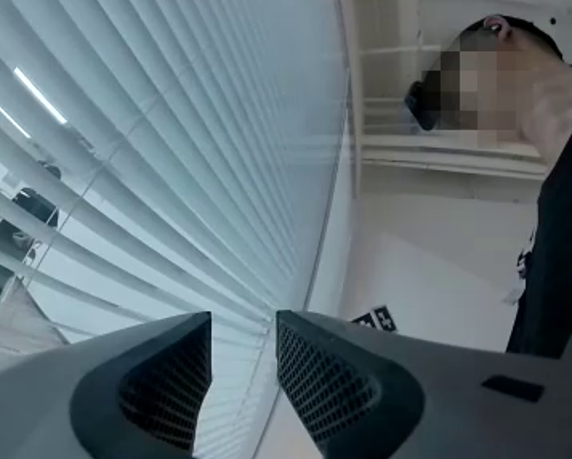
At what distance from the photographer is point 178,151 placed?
0.215 meters

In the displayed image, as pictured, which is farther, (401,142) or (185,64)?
(401,142)

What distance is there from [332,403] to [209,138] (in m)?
0.260

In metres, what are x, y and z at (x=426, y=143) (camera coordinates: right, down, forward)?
(1.168, -0.660, 1.802)

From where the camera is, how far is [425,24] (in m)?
1.329

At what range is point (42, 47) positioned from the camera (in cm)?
7.8

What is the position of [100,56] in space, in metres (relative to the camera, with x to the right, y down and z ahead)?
(-0.132, -0.124, 0.116)

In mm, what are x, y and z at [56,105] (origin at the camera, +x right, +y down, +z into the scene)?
(-148, -78, 101)

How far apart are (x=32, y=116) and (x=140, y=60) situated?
10.0cm

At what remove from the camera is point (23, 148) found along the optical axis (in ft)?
0.299

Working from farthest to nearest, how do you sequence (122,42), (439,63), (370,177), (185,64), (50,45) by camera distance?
(370,177) → (439,63) → (185,64) → (122,42) → (50,45)

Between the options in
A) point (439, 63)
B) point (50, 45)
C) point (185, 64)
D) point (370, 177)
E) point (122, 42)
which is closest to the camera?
point (50, 45)

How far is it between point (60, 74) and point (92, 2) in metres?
0.064

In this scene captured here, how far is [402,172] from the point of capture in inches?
86.36

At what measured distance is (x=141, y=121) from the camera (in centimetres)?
16.8

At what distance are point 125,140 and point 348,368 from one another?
0.677ft

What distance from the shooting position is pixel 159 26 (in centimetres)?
15.1

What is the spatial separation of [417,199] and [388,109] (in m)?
0.856

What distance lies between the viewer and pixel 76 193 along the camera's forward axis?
132 millimetres

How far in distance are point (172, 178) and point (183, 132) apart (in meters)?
0.050

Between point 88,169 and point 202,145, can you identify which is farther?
point 202,145

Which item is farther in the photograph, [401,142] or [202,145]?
[401,142]

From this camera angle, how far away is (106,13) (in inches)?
4.17
